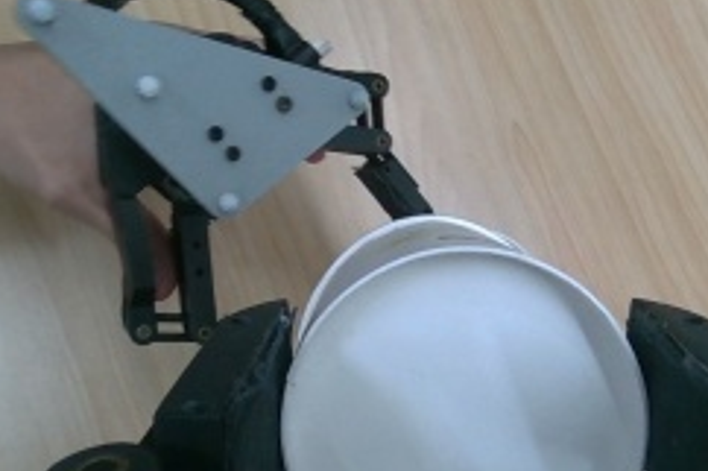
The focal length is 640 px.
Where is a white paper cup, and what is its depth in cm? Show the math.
Location: (466, 396)
Opposite edges: (285, 425), (645, 425)
Size in pixels = 645 - 285 = 360 px
True size ≈ 5.0 cm
Distance from the camera = focal length * true size / size in pixels = 640 * 5.0 / 360 = 8.9 cm
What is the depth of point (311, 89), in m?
0.190
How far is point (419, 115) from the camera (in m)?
0.400
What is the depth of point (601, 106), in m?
0.412
